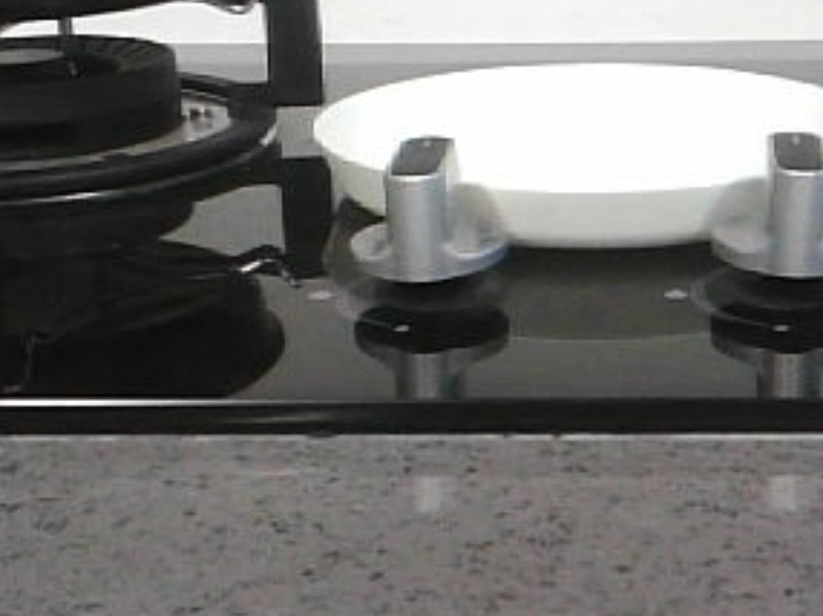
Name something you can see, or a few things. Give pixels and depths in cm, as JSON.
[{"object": "black glass cooktop", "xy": [525, 240], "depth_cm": 39.7}]
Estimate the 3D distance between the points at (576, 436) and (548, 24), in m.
0.52
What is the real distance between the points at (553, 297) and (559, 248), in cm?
1.4
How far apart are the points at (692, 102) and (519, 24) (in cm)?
27.5
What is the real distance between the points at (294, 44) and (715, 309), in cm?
22.4
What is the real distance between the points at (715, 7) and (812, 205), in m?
0.47
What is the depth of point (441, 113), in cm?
53.1
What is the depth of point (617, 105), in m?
0.55
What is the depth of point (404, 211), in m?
0.34
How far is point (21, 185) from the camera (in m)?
0.45
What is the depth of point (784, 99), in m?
0.52
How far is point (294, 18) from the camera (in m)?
0.53
